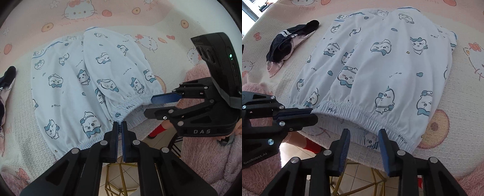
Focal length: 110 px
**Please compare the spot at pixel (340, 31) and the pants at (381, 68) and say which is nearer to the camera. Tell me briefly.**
the pants at (381, 68)

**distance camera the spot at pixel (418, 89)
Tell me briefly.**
Somewhere near 16.2 centimeters.

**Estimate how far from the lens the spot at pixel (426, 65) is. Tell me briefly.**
Its depth is about 17.2 centimeters.

